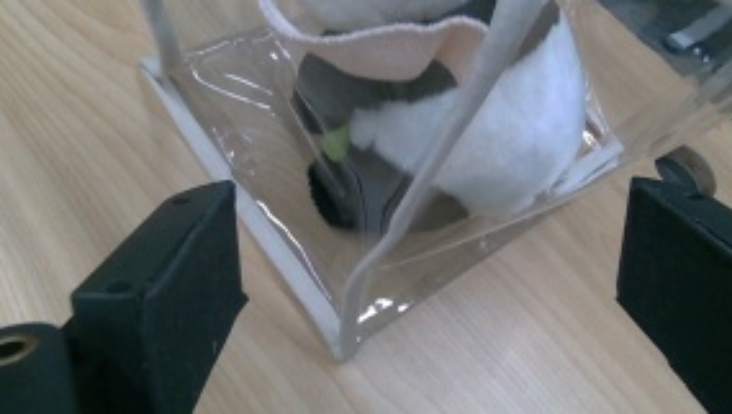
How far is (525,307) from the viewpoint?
304 mm

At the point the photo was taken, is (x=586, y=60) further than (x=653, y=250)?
Yes

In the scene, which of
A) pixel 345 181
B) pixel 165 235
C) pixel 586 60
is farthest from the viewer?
pixel 586 60

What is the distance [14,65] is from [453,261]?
0.26m

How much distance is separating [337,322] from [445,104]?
0.12 meters

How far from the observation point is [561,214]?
1.117 ft

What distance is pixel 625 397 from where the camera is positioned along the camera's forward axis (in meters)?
0.29

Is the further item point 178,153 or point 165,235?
point 178,153

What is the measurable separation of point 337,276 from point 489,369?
89 mm

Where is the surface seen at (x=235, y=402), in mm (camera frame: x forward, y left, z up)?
(249, 56, -84)

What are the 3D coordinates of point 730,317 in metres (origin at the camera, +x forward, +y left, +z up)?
(0.071, -0.047, -0.014)

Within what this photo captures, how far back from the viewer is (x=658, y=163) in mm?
383

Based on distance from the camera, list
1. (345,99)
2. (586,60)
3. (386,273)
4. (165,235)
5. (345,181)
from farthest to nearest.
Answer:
1. (586,60)
2. (386,273)
3. (345,181)
4. (345,99)
5. (165,235)

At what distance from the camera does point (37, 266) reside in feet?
0.84

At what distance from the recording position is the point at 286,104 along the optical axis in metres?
0.33

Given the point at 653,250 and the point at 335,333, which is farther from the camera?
the point at 335,333

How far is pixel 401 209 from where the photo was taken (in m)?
0.18

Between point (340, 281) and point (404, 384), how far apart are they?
2.28 inches

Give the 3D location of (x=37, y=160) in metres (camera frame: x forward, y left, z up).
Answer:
(0.279, 0.162, 0.023)

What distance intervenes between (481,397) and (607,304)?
0.323 feet

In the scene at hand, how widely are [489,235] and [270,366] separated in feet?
0.46

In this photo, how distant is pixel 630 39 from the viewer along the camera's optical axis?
44.4cm

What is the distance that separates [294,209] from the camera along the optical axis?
0.30m
